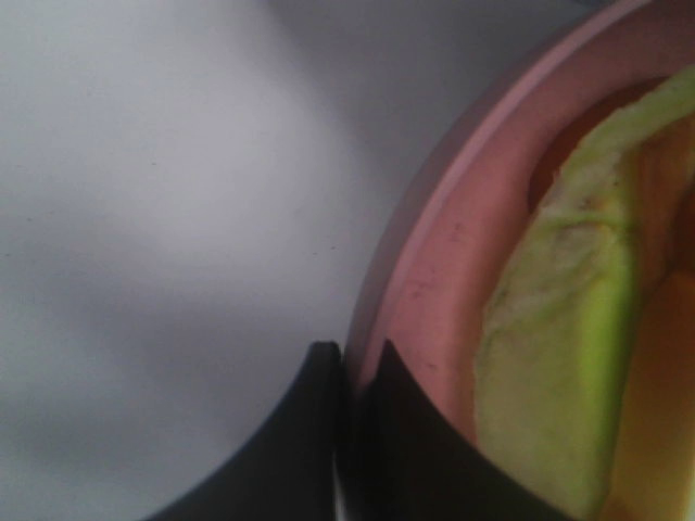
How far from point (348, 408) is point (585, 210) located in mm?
69

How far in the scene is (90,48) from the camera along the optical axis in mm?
200

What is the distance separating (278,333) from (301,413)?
0.568 ft

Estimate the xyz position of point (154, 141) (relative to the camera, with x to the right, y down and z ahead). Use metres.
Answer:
(-0.076, -0.039, 0.216)

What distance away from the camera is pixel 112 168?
21.3 cm

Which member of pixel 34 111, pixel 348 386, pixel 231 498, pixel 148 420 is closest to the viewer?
pixel 231 498

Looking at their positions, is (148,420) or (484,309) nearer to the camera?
(484,309)

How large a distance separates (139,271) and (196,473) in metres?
0.103

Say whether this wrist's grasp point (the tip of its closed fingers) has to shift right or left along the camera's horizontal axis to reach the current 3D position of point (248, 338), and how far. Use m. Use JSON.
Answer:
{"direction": "left", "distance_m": 0.046}

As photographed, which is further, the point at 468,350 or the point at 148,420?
the point at 148,420

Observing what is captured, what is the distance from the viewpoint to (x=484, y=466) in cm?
7.2

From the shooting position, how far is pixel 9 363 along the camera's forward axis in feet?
0.708

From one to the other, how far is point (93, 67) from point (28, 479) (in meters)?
0.171

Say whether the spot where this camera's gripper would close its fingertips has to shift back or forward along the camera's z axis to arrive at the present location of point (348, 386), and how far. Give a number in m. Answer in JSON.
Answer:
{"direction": "back", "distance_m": 0.018}

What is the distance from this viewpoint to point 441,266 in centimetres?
12.7

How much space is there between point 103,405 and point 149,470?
0.131ft

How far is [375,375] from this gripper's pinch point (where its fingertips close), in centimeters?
2.3

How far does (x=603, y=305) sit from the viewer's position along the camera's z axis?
122 millimetres

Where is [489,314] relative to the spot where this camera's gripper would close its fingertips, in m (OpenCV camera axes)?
(0.034, -0.013, 0.010)

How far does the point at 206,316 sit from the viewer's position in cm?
24.1

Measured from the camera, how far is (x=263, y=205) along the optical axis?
0.782ft

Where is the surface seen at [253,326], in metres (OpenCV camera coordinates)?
(-0.043, 0.040, 0.250)

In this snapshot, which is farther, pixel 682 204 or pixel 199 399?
pixel 199 399

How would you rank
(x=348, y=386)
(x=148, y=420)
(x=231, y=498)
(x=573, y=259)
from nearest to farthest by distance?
(x=231, y=498), (x=348, y=386), (x=573, y=259), (x=148, y=420)

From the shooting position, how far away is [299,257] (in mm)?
250

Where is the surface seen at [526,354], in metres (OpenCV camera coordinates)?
(0.042, 0.027, 0.128)

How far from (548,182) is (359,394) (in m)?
0.065
